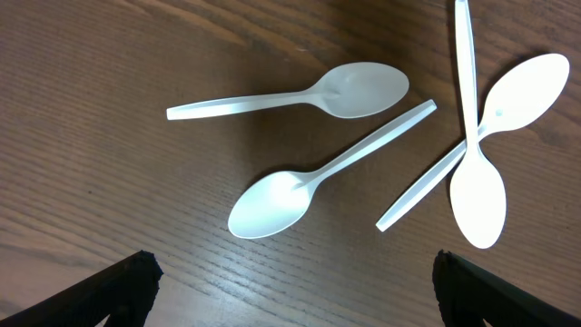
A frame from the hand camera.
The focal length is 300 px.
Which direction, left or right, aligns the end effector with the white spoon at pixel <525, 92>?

Right

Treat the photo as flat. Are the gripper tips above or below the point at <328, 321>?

Above

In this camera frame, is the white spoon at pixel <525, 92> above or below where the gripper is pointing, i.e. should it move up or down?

Up

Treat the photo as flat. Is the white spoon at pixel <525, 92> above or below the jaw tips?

Above

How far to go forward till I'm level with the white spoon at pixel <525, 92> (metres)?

0.133 m

